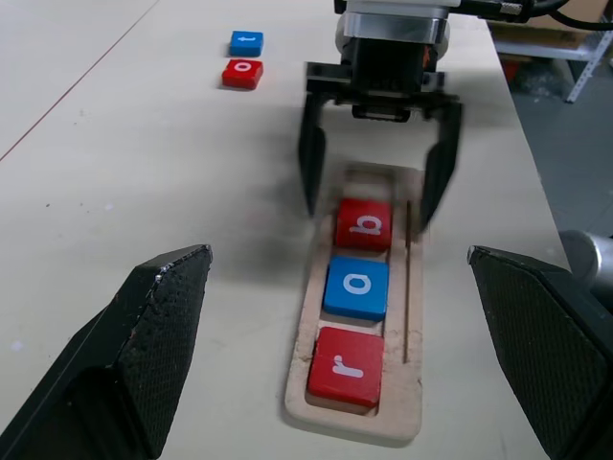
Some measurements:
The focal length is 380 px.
The surface at [179, 232] vs the surface at [342, 162], which is nearer the lens? -> the surface at [179, 232]
Estimate the true distance between the surface at [430, 417] and the surface at [179, 232]. -> ~6.6 in
is the surface at [430, 417] closer than 3 in to the camera
Return a boolean. -> false
the surface at [376, 406] further than 2.9 in from cam
Return a boolean. -> true
what is distance of the surface at [364, 161] to the camera -> ~10.8 in
How far is the surface at [272, 247] from me, looking through this camera? -> ~8.8 in
How far from the camera would you say the surface at [267, 183] is? -> ~10.1 in
